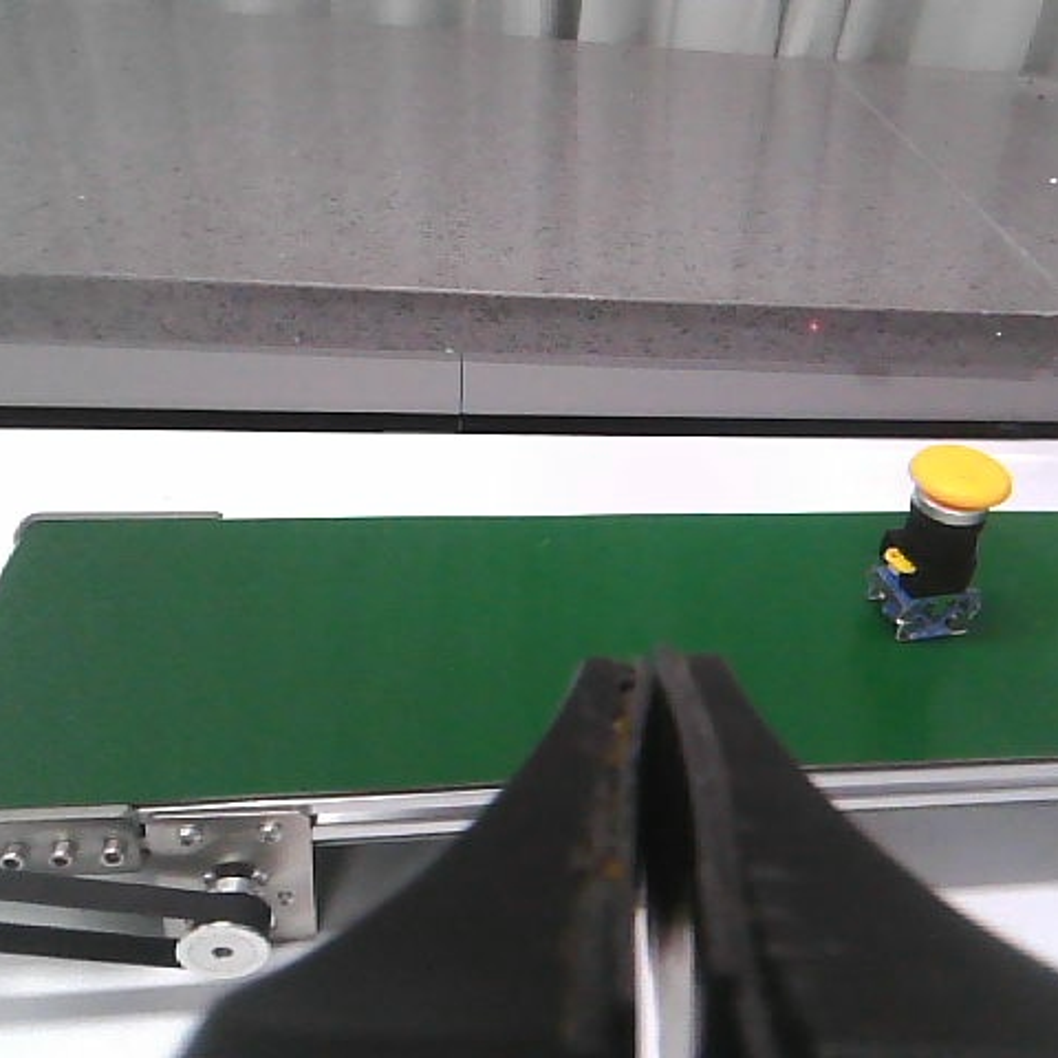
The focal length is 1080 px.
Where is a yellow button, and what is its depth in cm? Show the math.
Location: (953, 474)
Edges: (913, 478), (1010, 478)
Size in pixels = 1010 - 913 = 97 px
Actual size ≈ 3.7 cm
Distance = focal length * actual size / size in pixels = 1080 * 3.7 / 97 = 41.2 cm
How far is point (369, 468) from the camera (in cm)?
61.8
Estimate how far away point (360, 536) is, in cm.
45.9
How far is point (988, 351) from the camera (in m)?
0.67
